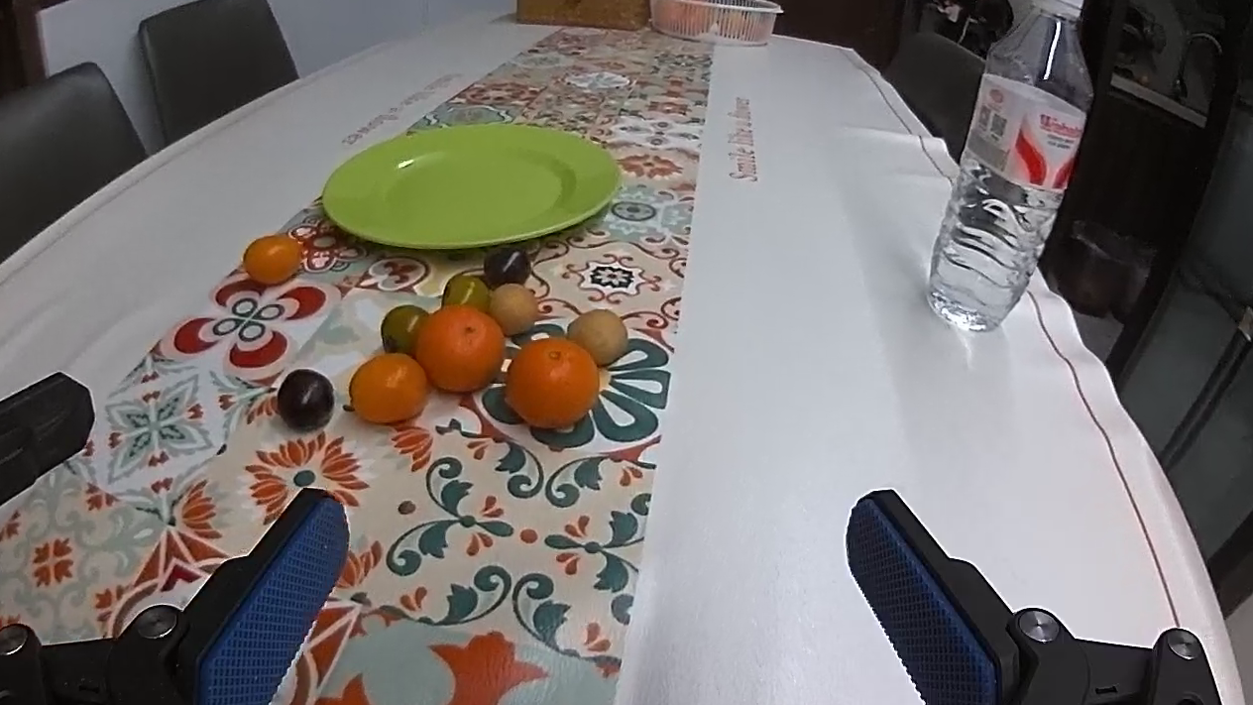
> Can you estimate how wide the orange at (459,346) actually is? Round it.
4 cm.
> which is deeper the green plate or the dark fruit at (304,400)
The green plate.
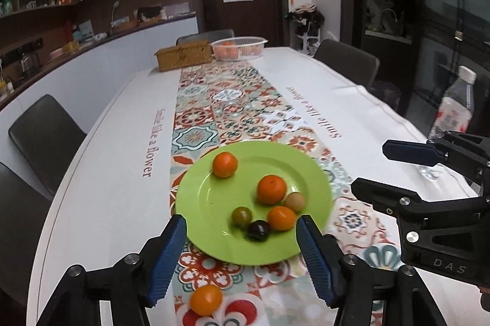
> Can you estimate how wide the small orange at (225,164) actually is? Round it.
4 cm.
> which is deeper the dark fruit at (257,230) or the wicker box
The wicker box.
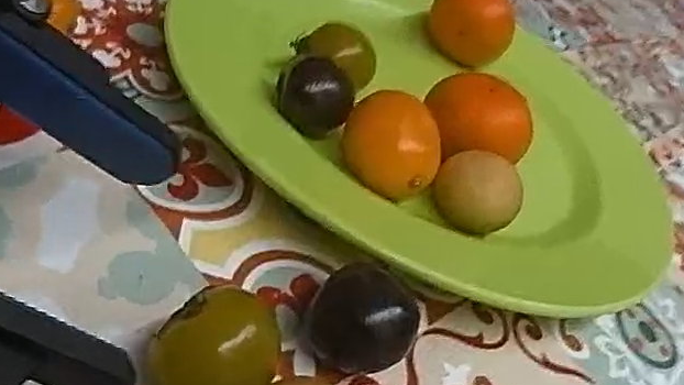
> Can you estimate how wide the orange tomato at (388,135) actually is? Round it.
3 cm.
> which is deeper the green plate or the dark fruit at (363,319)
The green plate.
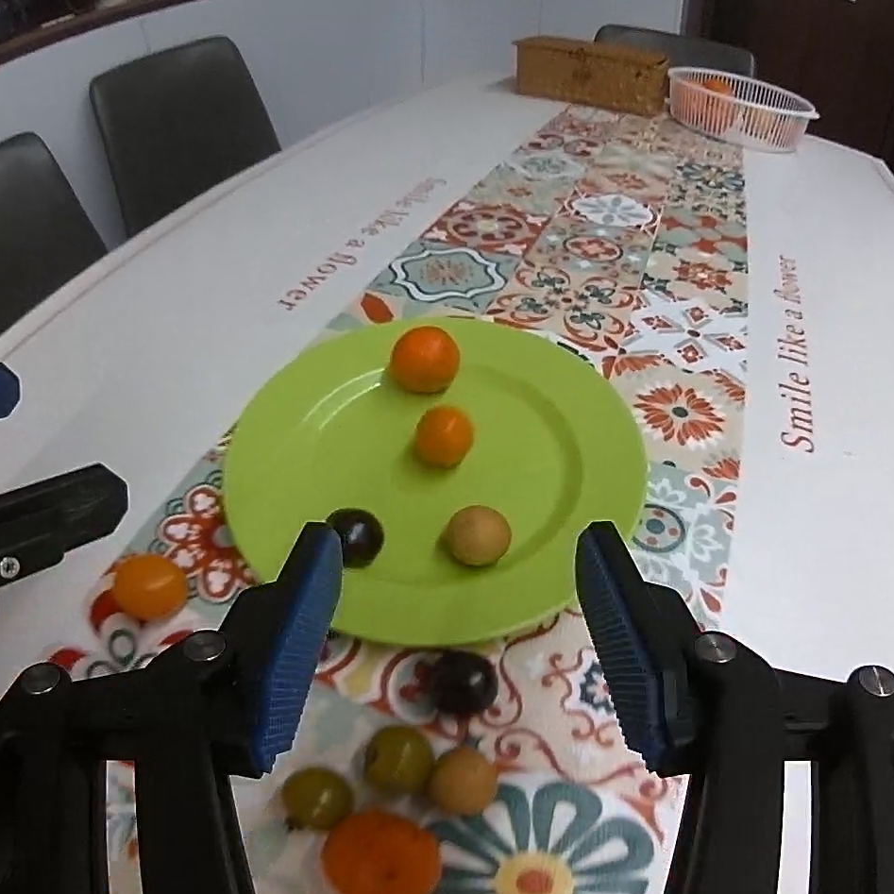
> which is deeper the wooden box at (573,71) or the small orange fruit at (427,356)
The wooden box.
